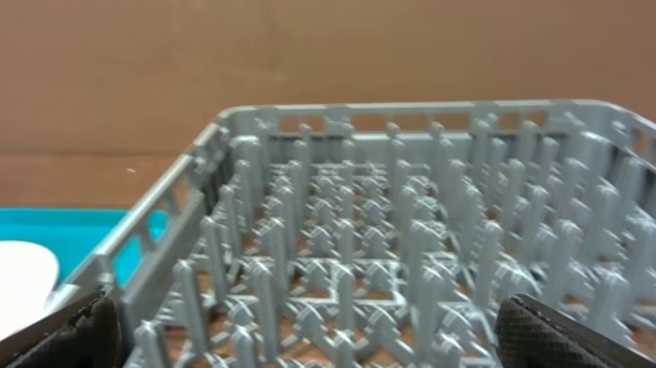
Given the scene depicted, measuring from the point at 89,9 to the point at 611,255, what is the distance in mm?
722

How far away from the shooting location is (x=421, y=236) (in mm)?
296

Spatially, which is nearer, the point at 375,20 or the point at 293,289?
the point at 293,289

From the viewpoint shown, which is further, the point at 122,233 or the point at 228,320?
the point at 228,320

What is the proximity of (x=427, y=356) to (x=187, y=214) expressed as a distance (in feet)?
0.79

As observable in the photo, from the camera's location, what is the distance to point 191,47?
1.894ft

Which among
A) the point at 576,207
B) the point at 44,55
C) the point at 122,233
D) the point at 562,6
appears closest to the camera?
the point at 122,233

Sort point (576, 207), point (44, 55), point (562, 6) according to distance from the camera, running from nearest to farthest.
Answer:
point (576, 207) → point (562, 6) → point (44, 55)

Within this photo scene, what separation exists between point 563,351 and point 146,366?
210 millimetres

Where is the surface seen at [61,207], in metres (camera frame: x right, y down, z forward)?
(-0.355, 0.031, 0.516)

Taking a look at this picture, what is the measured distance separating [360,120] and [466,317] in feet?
1.00

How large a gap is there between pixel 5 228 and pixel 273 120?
35.4 centimetres

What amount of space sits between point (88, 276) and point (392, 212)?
12.26 inches

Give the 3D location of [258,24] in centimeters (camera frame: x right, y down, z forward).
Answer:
(-9.8, -22.6, 55.3)

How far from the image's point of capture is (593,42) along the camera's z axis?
525mm

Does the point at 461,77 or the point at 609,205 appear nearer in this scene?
the point at 609,205

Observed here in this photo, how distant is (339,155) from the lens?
0.55 metres

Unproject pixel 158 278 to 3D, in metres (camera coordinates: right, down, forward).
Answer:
(-0.137, 0.076, 0.319)

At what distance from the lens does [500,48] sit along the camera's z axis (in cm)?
53.9

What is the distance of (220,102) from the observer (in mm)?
611

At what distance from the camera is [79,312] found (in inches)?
3.11

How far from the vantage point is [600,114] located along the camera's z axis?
19.64 inches

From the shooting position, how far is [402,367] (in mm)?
293
